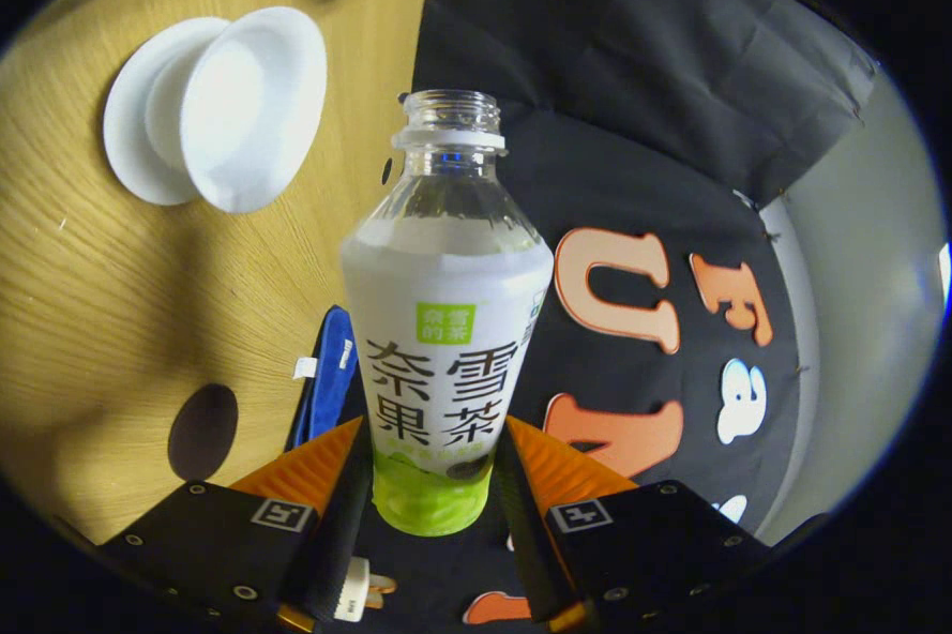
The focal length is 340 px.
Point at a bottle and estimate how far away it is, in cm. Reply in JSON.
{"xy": [444, 253], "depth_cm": 7.0}
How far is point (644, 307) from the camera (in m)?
0.573
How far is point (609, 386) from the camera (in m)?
0.485
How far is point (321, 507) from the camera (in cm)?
7.0
